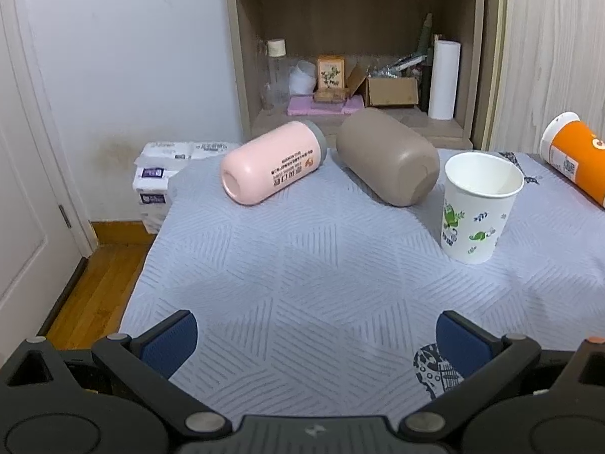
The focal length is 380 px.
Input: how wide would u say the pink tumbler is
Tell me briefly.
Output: Maybe 58 mm.
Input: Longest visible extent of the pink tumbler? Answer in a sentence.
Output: I'd guess 121 mm.
